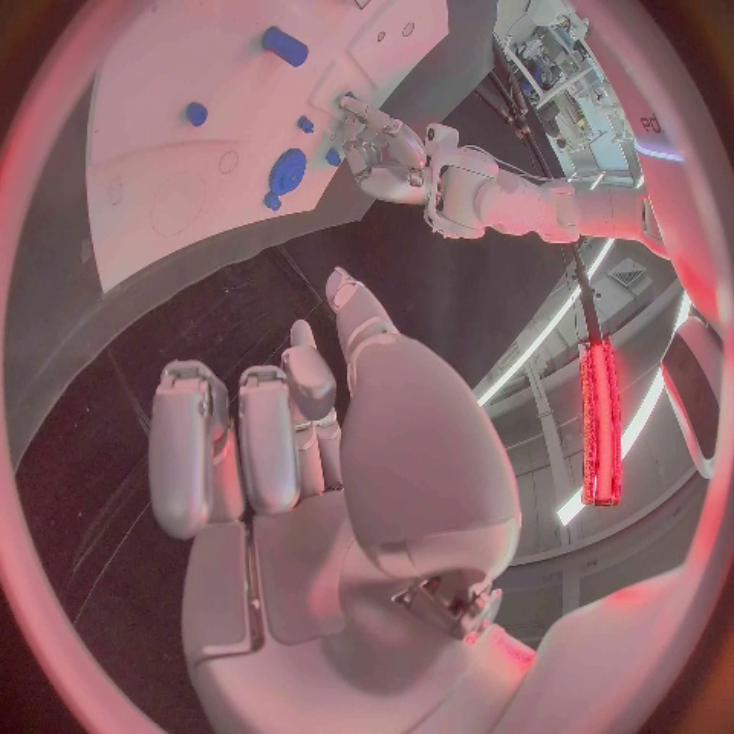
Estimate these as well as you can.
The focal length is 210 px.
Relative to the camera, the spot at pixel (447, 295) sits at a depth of 1058 millimetres.
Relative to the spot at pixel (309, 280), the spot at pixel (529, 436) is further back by 1102 millimetres.
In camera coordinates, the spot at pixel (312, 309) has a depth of 1030 millimetres.
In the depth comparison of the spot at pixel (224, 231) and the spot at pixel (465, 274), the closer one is the spot at pixel (224, 231).
